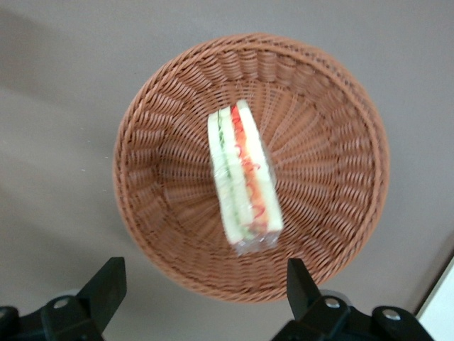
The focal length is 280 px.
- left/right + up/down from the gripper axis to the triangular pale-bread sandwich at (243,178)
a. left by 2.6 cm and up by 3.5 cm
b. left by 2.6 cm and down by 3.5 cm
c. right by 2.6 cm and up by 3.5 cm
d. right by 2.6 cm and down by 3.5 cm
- c
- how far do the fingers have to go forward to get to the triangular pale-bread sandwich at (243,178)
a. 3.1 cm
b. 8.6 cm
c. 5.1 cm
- b
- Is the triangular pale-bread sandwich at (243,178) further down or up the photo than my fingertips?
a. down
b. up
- b
